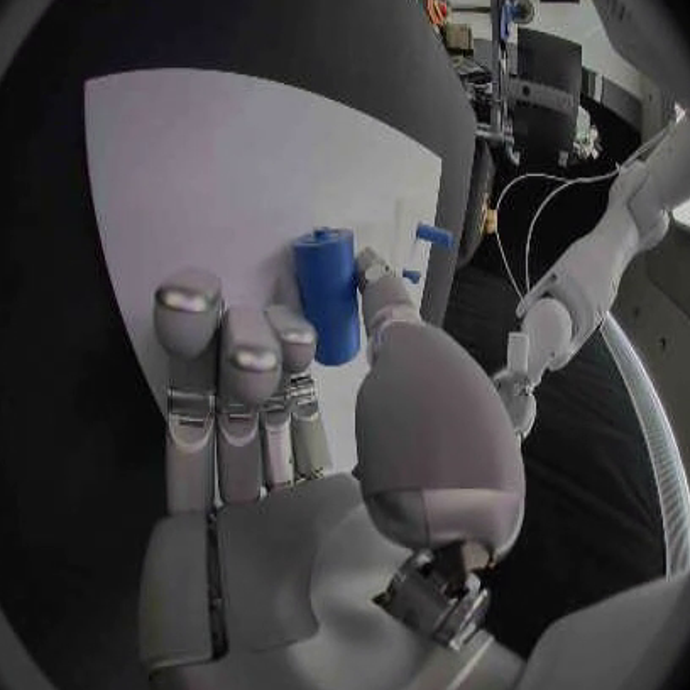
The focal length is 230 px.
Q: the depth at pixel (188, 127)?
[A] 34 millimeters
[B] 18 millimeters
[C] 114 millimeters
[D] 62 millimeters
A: D
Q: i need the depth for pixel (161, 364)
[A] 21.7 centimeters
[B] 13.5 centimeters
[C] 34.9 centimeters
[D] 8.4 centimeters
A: D
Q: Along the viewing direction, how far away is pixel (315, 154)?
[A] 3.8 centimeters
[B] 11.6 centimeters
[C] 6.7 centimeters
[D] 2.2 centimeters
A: B
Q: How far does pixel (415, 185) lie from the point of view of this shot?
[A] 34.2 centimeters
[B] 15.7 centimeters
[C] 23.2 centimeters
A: C
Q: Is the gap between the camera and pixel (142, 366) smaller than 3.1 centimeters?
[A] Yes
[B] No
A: B
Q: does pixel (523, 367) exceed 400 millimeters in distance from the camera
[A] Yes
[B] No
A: B
